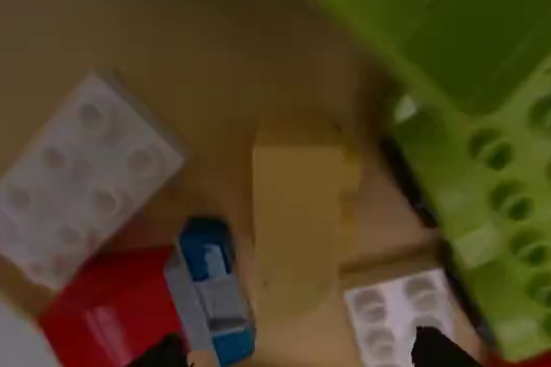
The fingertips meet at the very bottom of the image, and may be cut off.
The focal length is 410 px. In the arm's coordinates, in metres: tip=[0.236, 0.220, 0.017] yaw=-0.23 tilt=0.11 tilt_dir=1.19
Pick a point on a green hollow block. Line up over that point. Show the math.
Green hollow block: pixel (521, 180)
Going straight down, the gripper lands at: (302, 321)
Offset right in the picture ~ 0.054 m
Offset up in the picture ~ 0.036 m
Picture right, in the arm's axes = (cos(yaw), sin(yaw)) = (cos(-0.23), sin(-0.23)) = (0.974, -0.228)
Picture up, in the arm's axes = (-sin(yaw), cos(yaw)) = (0.228, 0.974)
Move = offset right * picture right + offset up * picture up = 0.054 * (0.974, -0.228) + 0.036 * (0.228, 0.974) = (0.061, 0.023) m
New position = tip + move = (0.236, 0.220) + (0.061, 0.023) = (0.297, 0.243) m
Length of the move = sqrt(0.061**2 + 0.023**2) = 0.065 m
Already lined up (within 0.02 m)? 0.065 >= 0.02, so no
